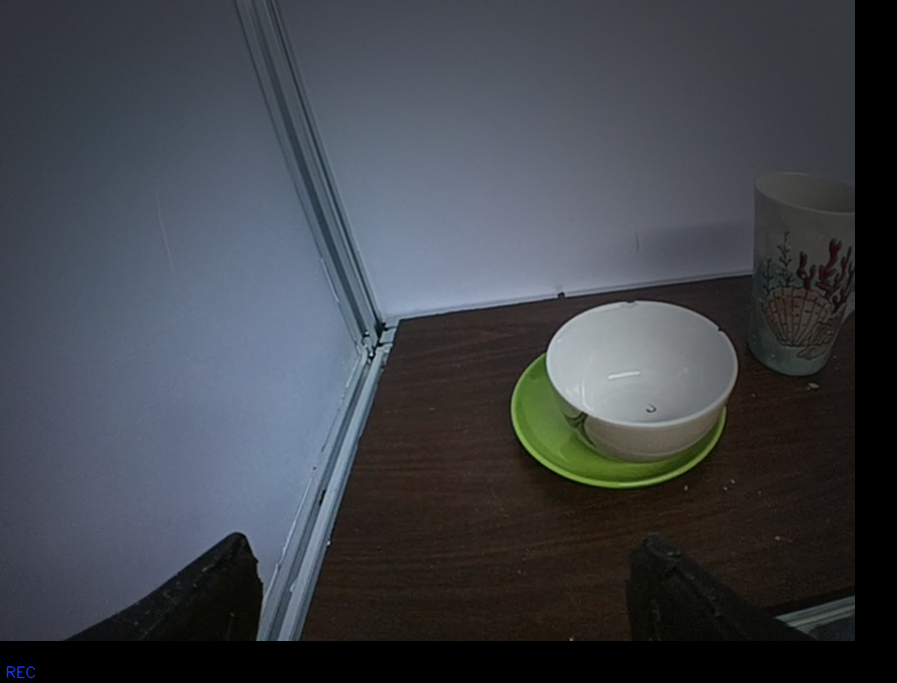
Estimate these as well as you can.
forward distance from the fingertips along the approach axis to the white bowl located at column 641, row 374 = 193 mm
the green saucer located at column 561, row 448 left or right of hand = right
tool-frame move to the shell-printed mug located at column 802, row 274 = 240 mm to the right, then 28 mm up, then 166 mm forward
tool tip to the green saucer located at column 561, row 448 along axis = 161 mm
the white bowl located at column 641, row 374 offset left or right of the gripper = 139 mm to the right
